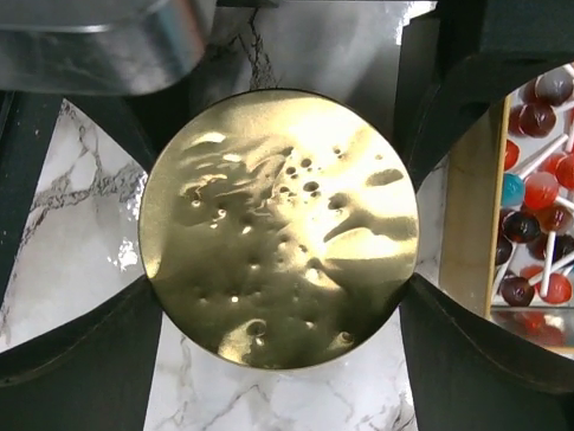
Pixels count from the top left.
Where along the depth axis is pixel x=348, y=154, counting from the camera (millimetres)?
Roughly 132 mm

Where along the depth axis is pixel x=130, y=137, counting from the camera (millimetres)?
Roughly 147 mm

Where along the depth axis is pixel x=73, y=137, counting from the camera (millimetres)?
Roughly 199 mm

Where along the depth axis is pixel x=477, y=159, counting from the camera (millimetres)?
Roughly 169 mm

